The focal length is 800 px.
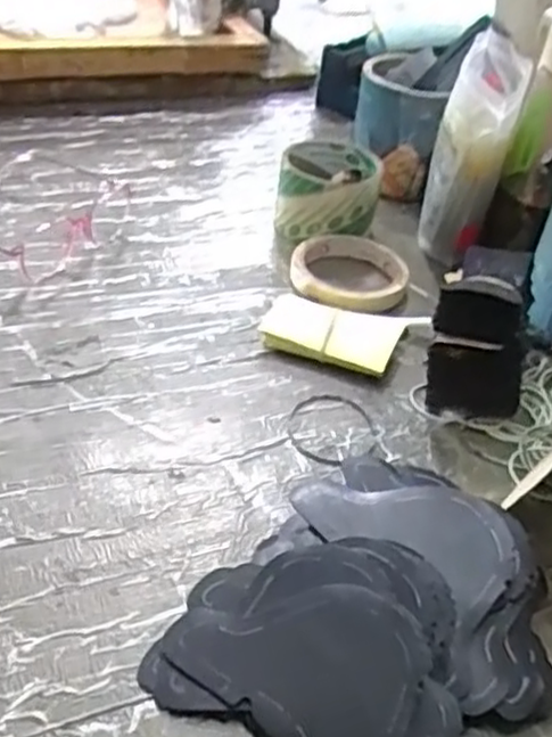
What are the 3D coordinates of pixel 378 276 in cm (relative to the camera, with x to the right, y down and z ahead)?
(8.4, -7.5, 66.8)

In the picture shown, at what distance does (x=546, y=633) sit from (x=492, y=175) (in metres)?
0.361

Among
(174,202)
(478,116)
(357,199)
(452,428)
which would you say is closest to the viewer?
(452,428)

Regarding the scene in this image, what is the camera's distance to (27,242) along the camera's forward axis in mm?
639

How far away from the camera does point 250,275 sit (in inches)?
25.72

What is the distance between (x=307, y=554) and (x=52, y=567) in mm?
133

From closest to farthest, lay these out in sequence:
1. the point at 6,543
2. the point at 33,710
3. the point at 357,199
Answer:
the point at 33,710 → the point at 6,543 → the point at 357,199

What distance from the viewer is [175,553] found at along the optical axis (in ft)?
1.403

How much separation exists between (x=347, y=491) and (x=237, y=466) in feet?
0.247

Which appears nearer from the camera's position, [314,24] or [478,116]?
[478,116]

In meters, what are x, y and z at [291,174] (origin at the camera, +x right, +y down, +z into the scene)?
(0.013, -0.157, 0.666)

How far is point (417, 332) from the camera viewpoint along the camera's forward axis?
603 mm

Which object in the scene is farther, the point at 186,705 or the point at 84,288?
the point at 84,288

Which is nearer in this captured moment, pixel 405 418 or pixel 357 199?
pixel 405 418

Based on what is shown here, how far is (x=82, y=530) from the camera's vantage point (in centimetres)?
43.2

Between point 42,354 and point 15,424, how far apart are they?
0.066m

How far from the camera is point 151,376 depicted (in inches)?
21.29

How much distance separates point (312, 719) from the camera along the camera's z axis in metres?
0.347

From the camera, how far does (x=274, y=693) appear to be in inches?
14.02

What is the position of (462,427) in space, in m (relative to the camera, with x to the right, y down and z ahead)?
(0.122, 0.039, 0.527)

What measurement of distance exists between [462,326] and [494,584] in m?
0.176

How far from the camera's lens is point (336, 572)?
15.35 inches

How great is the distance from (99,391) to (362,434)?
6.80 inches
